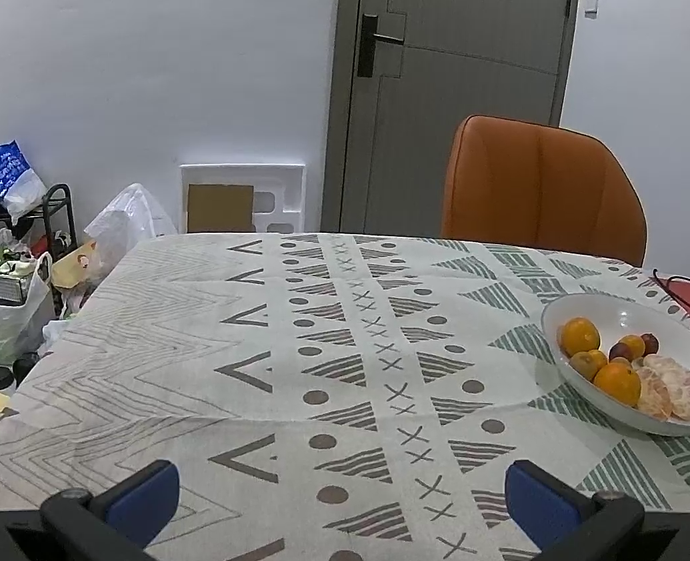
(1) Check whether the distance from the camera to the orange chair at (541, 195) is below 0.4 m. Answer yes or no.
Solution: No
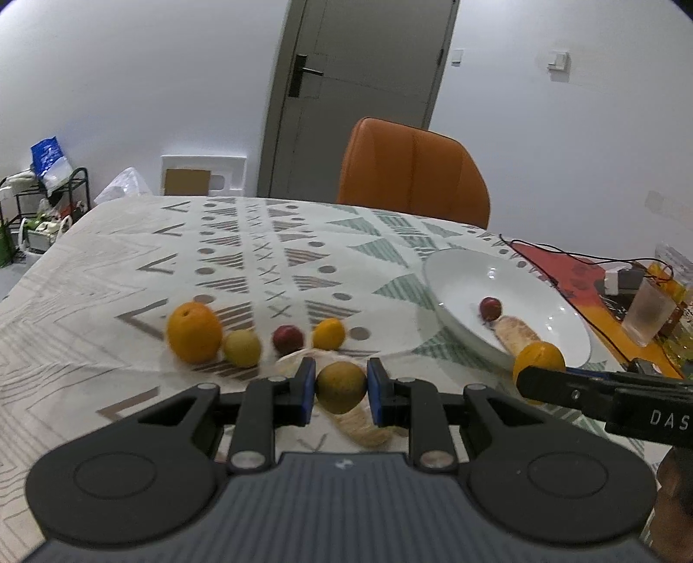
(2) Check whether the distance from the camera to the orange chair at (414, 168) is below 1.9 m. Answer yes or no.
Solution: Yes
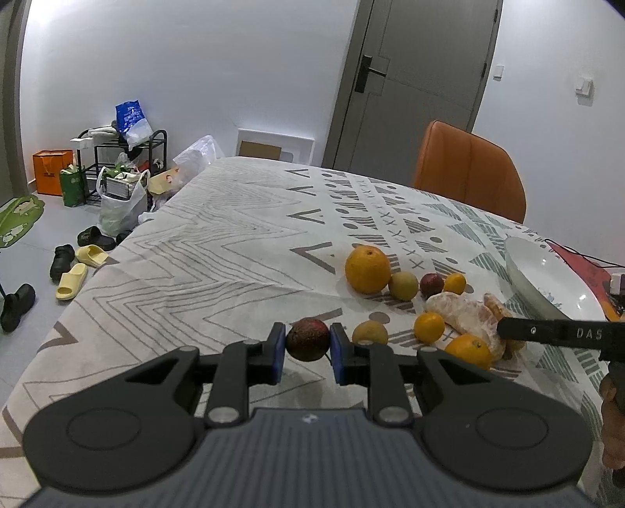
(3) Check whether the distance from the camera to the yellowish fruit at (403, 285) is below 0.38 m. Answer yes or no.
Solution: Yes
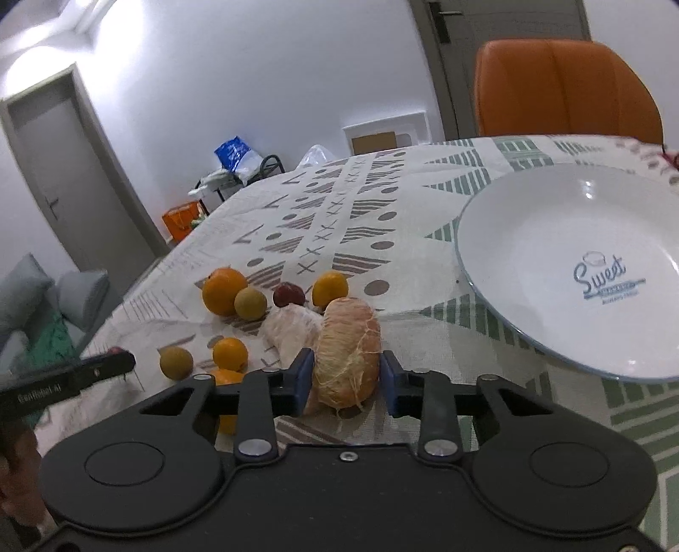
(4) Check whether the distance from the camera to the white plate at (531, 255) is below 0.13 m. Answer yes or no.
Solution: No
